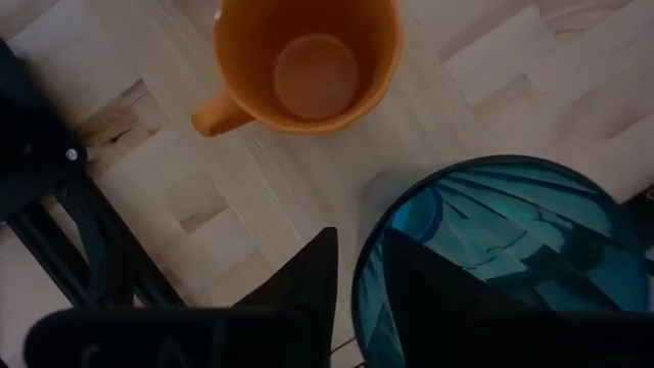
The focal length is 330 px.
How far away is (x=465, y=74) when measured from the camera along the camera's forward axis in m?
0.293

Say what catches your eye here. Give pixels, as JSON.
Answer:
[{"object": "teal tumbler", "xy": [491, 257]}]

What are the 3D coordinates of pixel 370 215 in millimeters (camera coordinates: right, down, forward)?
(33, 22, 267)

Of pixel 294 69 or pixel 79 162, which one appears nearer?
pixel 294 69

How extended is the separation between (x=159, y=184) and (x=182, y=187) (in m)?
0.021

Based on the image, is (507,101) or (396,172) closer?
(396,172)

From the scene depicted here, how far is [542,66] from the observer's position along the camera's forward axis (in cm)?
29.3

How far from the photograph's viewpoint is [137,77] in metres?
0.291

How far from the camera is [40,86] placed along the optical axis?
292 millimetres

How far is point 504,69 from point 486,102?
33mm

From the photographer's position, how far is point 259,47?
0.658ft

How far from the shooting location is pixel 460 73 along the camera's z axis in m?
0.293

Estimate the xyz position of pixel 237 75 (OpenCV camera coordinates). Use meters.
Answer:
(-0.047, -0.058, 0.169)

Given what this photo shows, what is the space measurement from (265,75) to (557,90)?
0.261 meters

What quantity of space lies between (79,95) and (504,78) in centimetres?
38.1

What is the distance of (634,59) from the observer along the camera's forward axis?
292mm

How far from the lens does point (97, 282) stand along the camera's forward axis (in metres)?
0.263

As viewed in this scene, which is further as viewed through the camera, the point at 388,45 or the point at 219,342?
the point at 388,45
